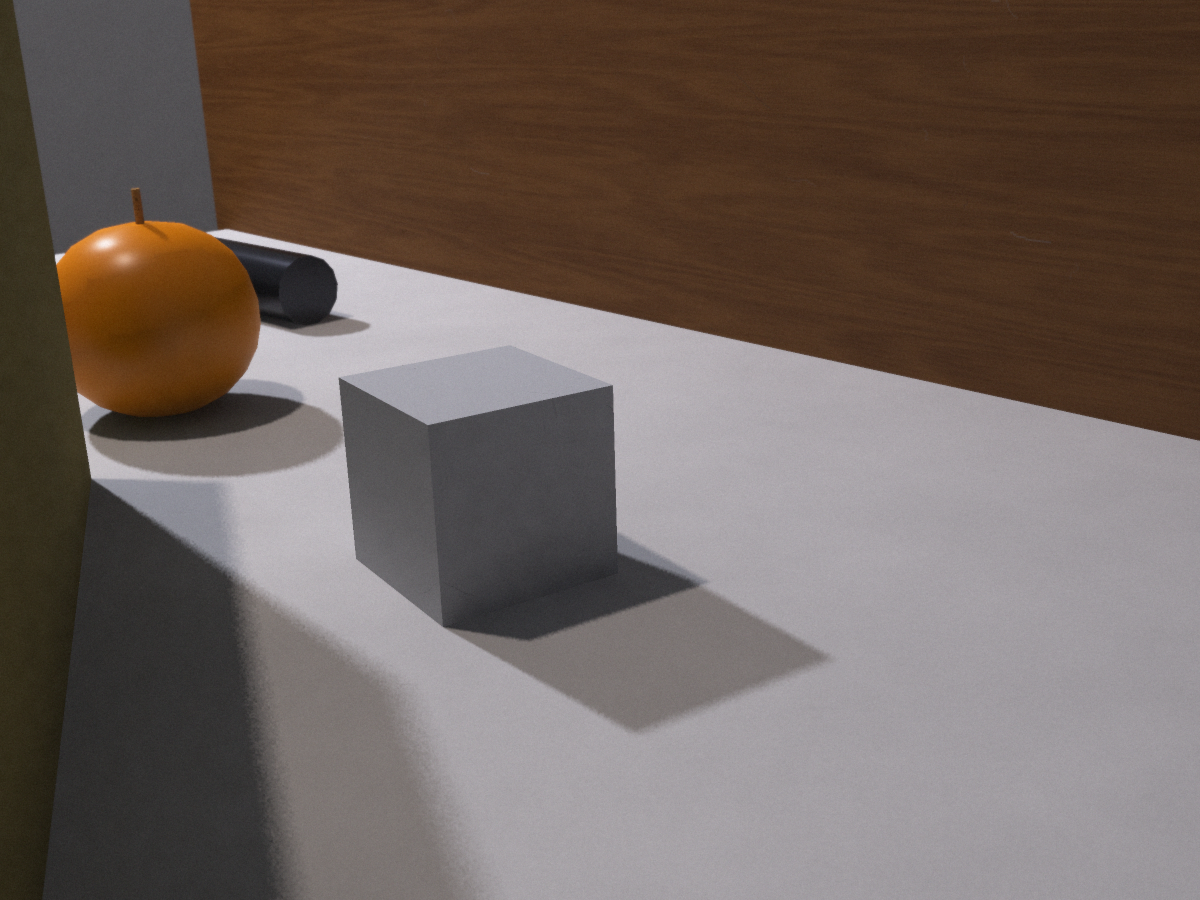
> What's the z-distance of the spot at (414, 123) from the camera?
Approximately 22.8 inches
> The spot at (232, 753) vs the spot at (47, 335): is the first one nearer the camera?
Yes
> What's the range from the camera to the cube at (481, 479)?
Approximately 10.1 inches
> Depth estimate for the spot at (155, 274), please.
Approximately 14.6 inches
> What's the depth to the spot at (63, 748)?
Approximately 8.8 inches
> What's the range from the camera to the spot at (52, 736)?
Approximately 8.5 inches
> How far is the spot at (39, 303) from where the picture was taken?
Approximately 11.1 inches
> Compute the norm of the vector from the spot at (39, 303) to the spot at (414, 123).
Approximately 12.6 inches
